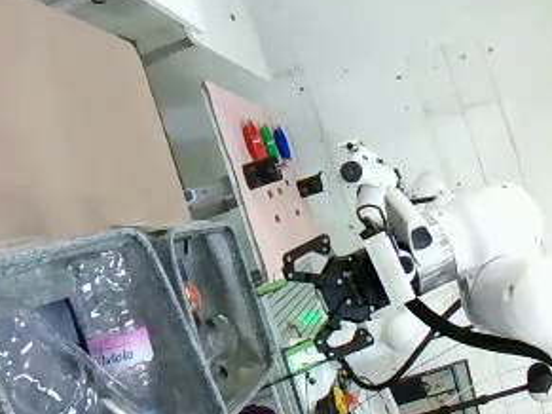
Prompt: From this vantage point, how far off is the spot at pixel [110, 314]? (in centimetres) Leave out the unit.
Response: 63.9

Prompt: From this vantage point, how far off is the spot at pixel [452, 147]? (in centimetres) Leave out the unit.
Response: 353.4

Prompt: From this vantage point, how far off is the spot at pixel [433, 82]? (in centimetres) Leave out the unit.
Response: 353.1

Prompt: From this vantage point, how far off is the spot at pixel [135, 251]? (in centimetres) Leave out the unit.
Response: 63.1

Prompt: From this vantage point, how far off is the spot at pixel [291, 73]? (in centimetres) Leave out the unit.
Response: 366.2

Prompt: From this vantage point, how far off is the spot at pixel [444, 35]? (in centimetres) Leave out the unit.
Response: 349.7

